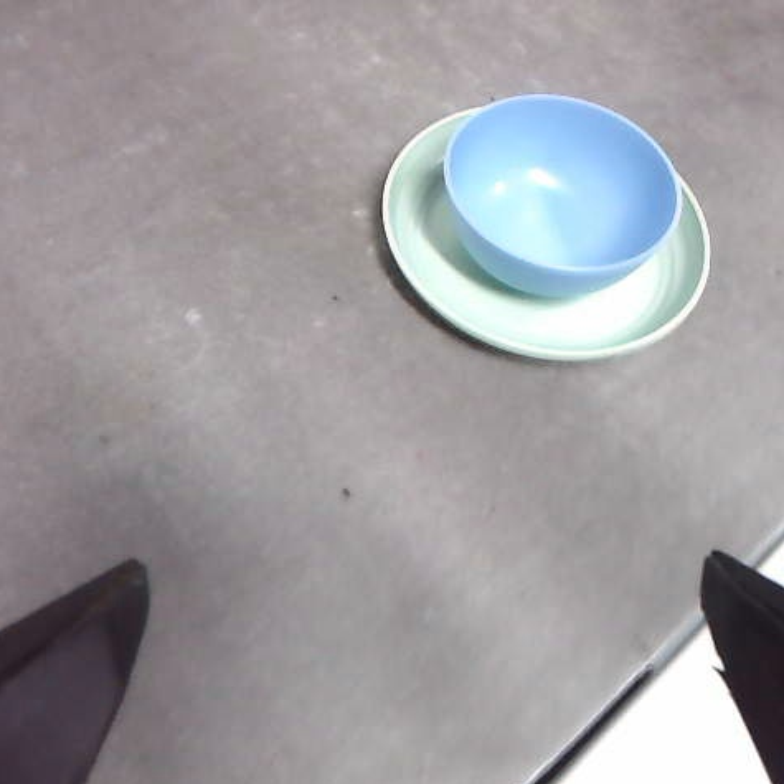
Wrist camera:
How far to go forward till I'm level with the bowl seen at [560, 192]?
398 mm
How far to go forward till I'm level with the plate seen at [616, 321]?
330 mm
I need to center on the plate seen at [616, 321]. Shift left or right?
Right
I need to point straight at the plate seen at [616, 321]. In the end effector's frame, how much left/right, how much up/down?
Right by 111 mm and down by 43 mm
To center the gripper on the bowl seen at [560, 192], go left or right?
Right
